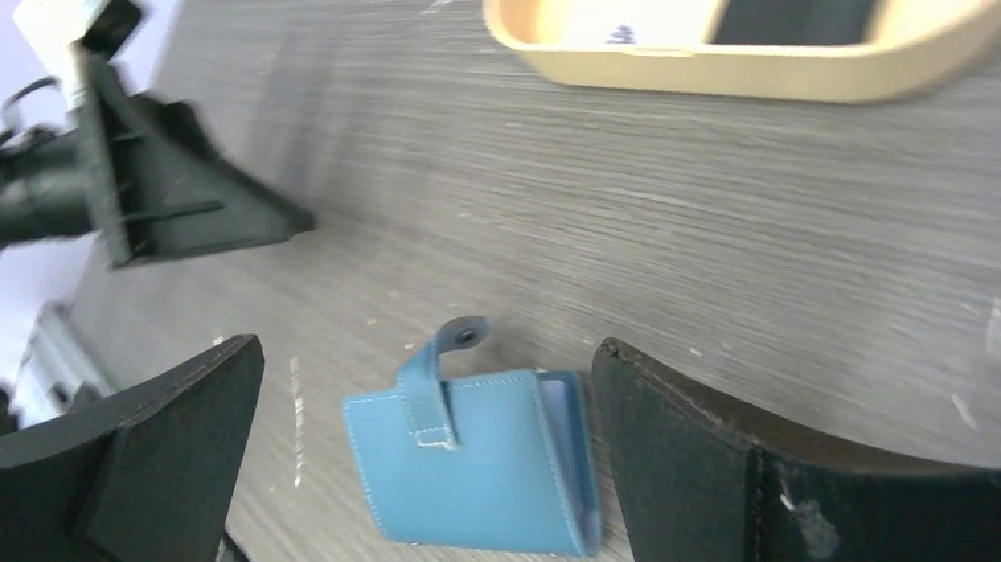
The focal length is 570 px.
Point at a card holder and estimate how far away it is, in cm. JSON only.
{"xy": [470, 444], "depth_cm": 23.5}
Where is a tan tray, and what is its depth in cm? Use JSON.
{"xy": [820, 72], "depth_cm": 18.3}
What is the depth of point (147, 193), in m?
0.283
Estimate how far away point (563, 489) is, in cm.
21.5
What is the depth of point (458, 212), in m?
0.311
